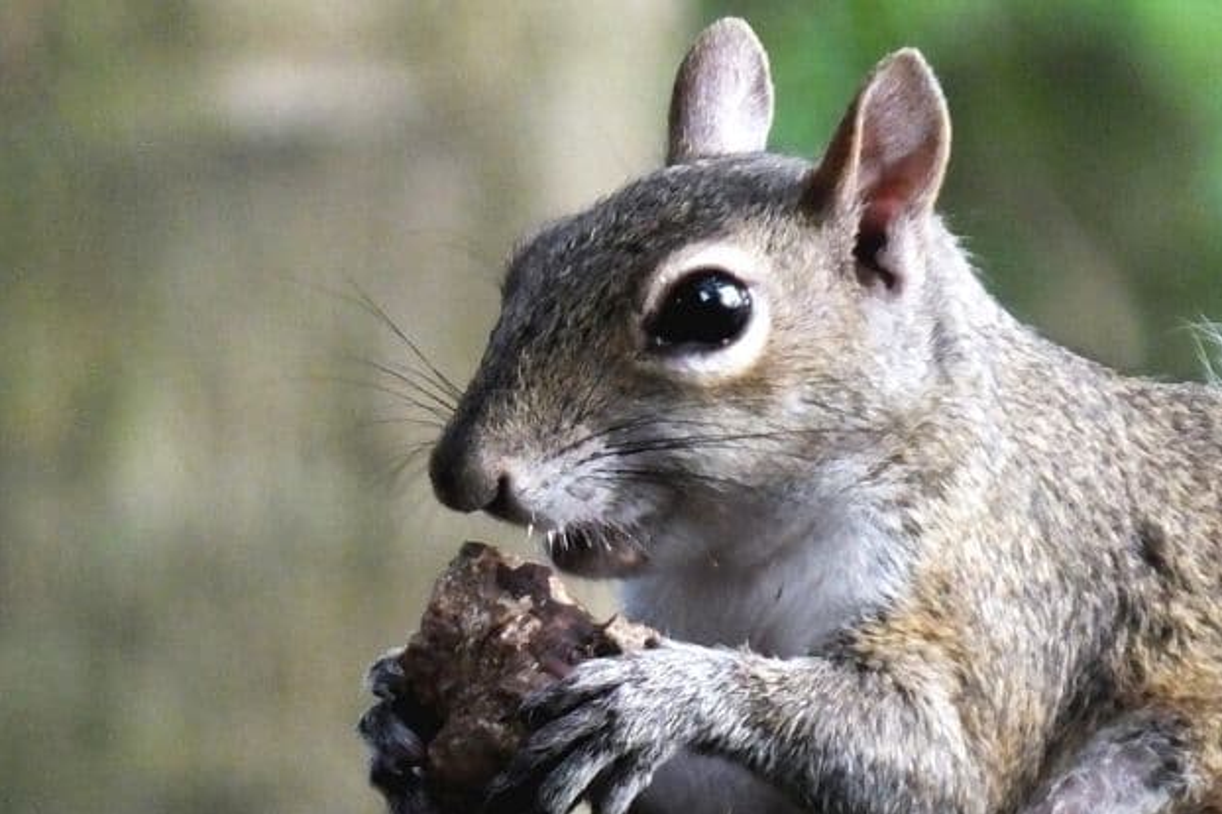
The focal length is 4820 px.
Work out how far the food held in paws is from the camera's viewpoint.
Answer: 23.9 inches.
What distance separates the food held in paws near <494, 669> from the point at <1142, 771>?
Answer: 3.5 inches.
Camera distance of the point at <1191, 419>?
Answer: 27.8 inches.
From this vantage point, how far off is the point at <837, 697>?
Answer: 25.0 inches.
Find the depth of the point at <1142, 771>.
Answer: 25.2 inches.
